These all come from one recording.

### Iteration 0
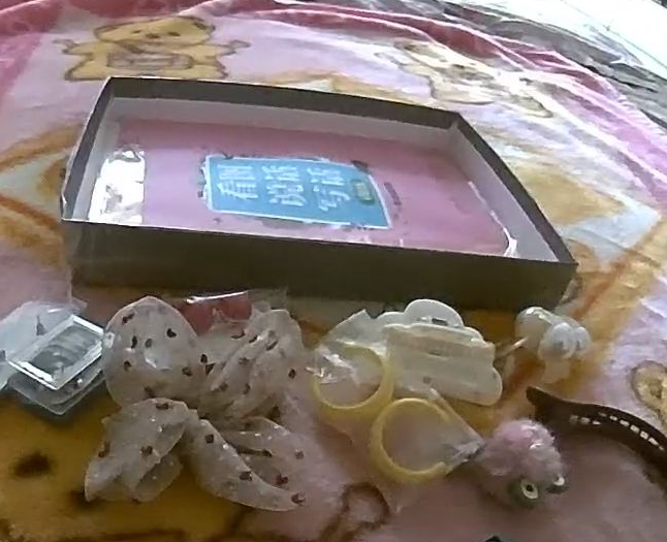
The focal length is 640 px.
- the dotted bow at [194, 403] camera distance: 25cm
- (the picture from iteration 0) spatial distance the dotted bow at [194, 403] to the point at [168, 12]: 67cm

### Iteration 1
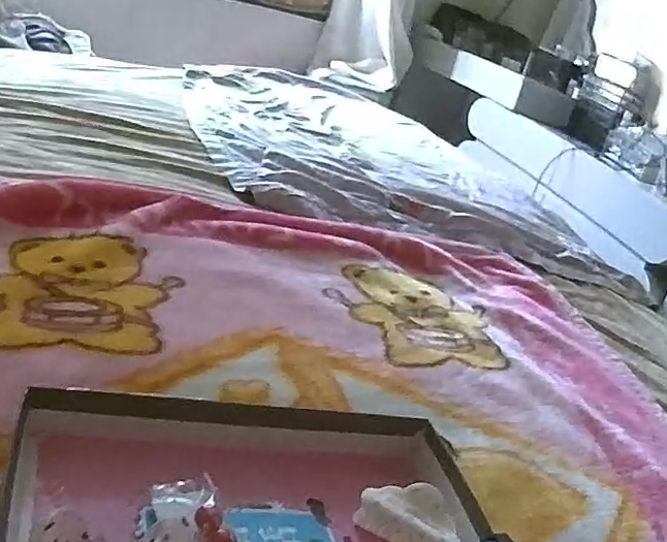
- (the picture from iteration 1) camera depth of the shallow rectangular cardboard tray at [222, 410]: 42cm
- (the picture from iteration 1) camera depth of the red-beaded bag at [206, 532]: 33cm
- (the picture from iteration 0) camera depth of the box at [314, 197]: 43cm
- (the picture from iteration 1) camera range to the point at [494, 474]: 51cm
